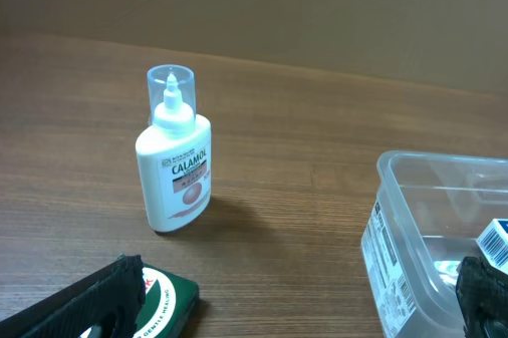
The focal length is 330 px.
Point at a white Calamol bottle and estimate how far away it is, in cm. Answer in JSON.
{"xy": [174, 142], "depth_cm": 22.9}
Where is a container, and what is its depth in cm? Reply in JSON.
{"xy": [444, 194], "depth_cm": 28.9}
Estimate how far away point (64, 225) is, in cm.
27.0
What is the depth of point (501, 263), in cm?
28.6
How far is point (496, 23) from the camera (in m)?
0.560
